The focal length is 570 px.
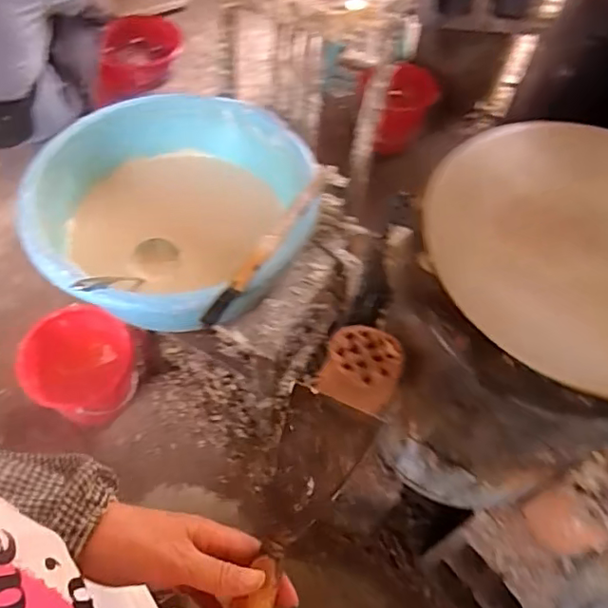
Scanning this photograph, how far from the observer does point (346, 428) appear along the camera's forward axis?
41.6 cm

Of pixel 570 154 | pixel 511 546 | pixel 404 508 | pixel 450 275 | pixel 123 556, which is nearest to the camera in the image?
pixel 123 556

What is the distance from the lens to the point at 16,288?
1726 mm

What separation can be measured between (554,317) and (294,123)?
75.8 cm

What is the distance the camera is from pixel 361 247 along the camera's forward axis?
1.27m

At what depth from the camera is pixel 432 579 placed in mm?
1328

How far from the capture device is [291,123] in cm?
120.8

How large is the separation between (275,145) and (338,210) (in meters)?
0.20

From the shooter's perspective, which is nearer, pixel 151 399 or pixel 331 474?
pixel 331 474

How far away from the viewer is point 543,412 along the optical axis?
0.65 metres

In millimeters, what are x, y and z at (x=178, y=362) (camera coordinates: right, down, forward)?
(-360, 165, 1581)

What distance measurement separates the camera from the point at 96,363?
1408 mm

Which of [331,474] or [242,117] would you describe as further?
[242,117]

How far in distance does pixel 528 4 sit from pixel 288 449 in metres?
1.93

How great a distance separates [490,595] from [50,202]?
1175 mm

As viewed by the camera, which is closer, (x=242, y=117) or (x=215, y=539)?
(x=215, y=539)

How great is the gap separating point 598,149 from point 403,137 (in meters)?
1.39

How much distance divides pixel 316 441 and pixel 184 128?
0.94 m

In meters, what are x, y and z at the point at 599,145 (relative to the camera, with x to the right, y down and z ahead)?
(0.375, -0.202, 0.748)

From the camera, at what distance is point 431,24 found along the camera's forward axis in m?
2.03

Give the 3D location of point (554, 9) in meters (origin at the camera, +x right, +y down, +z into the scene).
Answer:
(0.823, -0.976, 1.940)

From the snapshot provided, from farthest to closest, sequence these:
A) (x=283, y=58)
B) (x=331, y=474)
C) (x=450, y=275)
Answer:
(x=283, y=58) → (x=450, y=275) → (x=331, y=474)

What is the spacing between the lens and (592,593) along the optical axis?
846 millimetres
